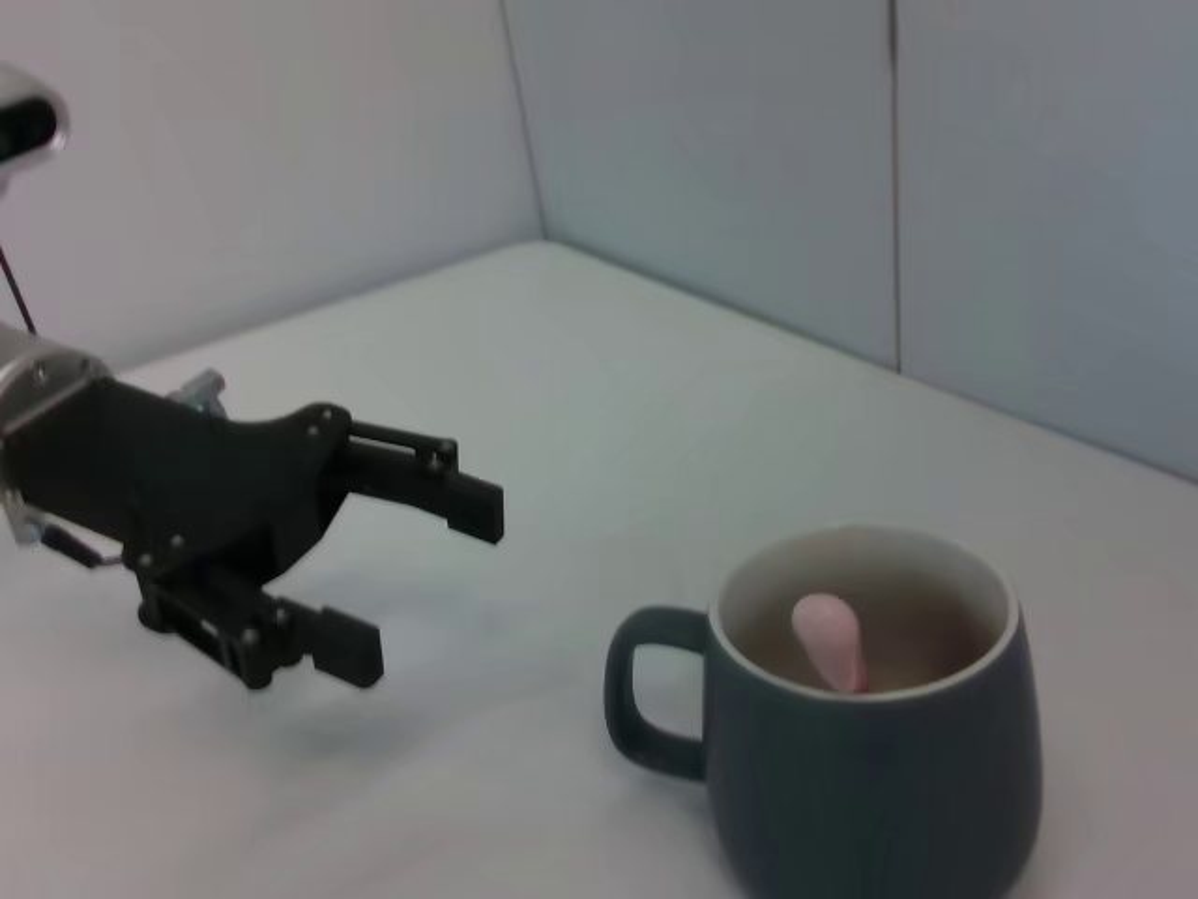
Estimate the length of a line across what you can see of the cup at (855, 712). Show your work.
Real size ~ 12.2 cm
Opposite edges: (605, 712), (1036, 712)
Apparent size = 1036 - 605 = 431 px
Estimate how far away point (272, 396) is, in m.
0.693
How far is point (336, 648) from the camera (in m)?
0.320
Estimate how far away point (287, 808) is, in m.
0.384
